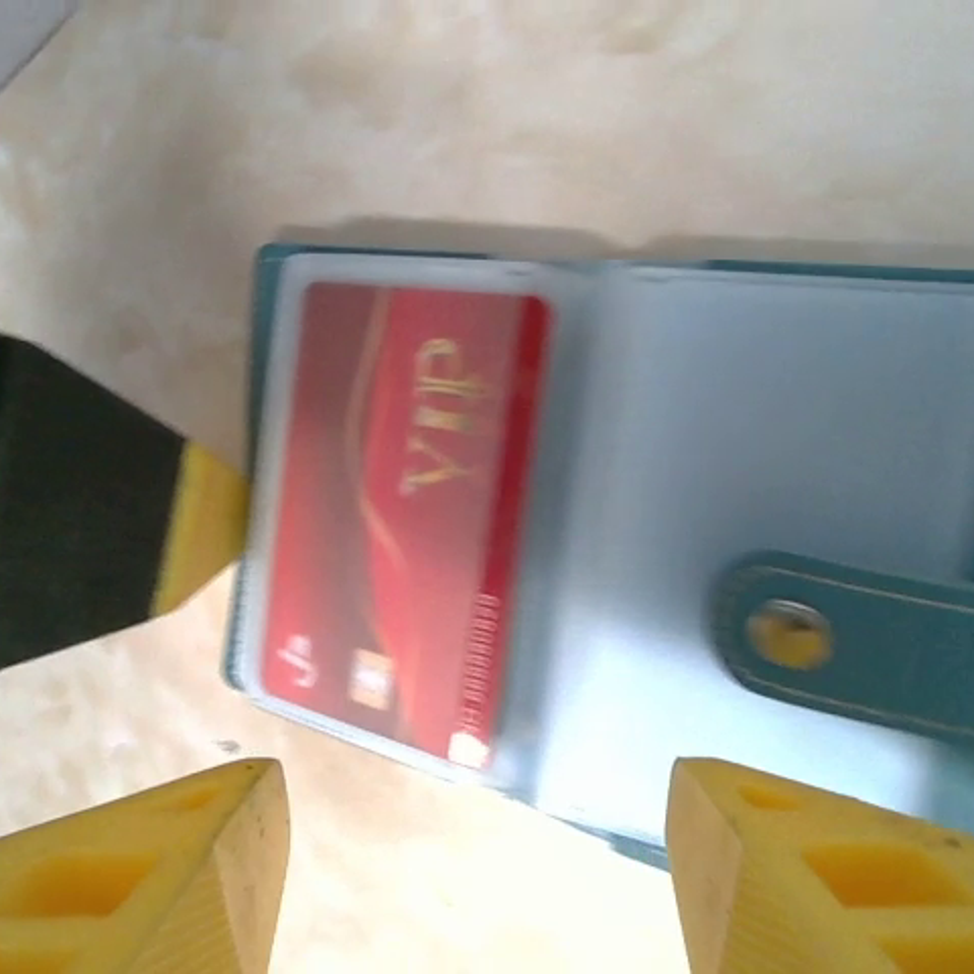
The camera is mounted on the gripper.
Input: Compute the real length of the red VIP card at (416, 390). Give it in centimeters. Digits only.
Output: 8.5
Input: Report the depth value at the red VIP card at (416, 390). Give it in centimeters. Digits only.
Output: 14.8
